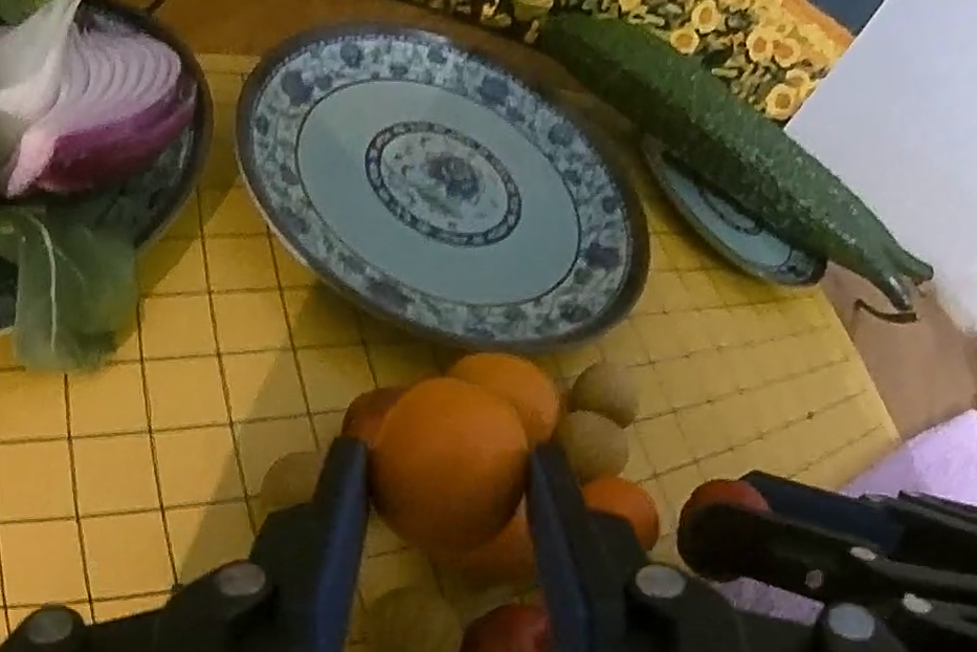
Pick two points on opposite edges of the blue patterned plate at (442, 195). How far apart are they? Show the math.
Actual span ≈ 17.4 cm
Opposite edges: (247, 80), (634, 301)
Span in the image = sqrt((634 - 247)^2 + (301 - 80)^2) = 446 px
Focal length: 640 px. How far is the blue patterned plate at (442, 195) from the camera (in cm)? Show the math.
Distance = focal length * actual span / span in the image = 640 * 17.4 / 446 = 25.0 cm
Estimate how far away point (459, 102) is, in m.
0.297
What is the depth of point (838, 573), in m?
0.124
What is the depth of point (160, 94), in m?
0.166
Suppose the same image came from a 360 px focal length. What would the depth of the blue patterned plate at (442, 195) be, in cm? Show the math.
Distance = focal length * actual span / span in the image = 360 * 17.4 / 446 = 14.0 cm
